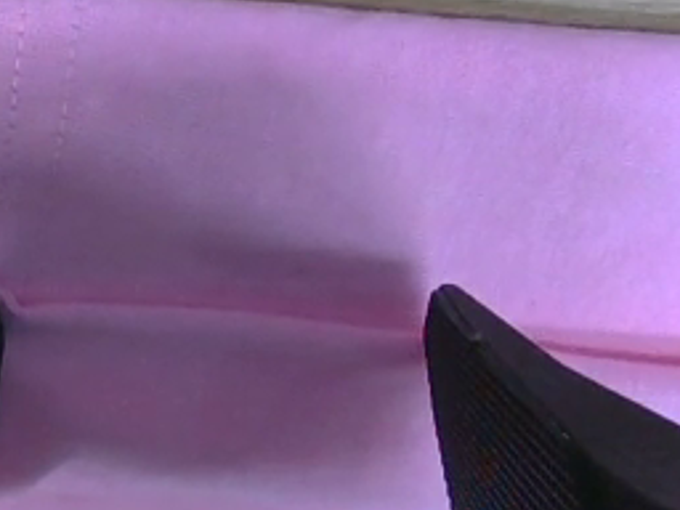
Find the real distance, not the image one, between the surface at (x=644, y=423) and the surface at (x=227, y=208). approx. 0.071 m
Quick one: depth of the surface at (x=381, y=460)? approx. 0.166 m
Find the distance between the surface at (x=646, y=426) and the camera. approx. 0.097 m
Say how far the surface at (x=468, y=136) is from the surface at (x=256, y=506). approx. 0.067 m
